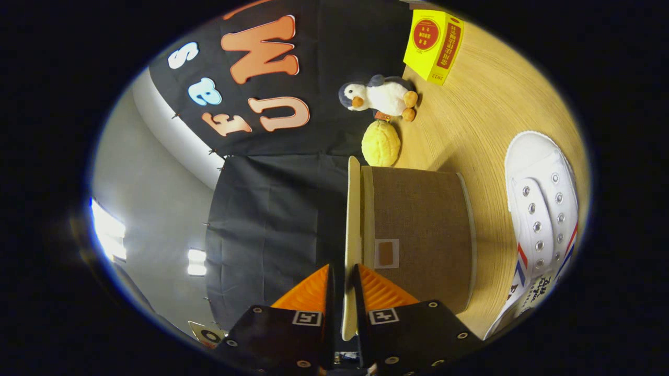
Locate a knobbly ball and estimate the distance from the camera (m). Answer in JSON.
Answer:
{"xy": [381, 143], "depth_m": 0.495}

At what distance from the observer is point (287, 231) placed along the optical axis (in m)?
1.023

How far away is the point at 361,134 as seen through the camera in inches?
37.18

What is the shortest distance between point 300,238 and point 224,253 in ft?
1.948

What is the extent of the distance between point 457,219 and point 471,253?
6.4cm

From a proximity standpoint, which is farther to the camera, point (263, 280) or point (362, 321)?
point (263, 280)

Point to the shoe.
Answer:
[543,208]

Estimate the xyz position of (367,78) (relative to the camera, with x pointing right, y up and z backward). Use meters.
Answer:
(0.110, 0.541, -0.531)

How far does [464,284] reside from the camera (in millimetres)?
155

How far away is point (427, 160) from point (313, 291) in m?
0.388

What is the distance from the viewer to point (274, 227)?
3.365 ft

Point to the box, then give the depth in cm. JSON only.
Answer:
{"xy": [417, 230], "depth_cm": 19.2}

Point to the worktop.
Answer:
[486, 119]

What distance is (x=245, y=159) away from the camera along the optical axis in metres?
1.170

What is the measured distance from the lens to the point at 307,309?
2.86 inches

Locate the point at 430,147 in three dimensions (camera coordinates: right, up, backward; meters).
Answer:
(0.208, 0.124, -0.339)

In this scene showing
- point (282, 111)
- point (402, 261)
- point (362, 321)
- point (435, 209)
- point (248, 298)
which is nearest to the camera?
point (362, 321)

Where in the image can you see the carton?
(434,44)

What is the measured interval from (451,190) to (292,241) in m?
0.970

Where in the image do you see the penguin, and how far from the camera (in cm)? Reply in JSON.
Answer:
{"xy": [379, 96], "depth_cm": 37.6}

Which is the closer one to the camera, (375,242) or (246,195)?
(375,242)

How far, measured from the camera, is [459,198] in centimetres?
21.4

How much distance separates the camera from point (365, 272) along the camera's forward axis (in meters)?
0.119
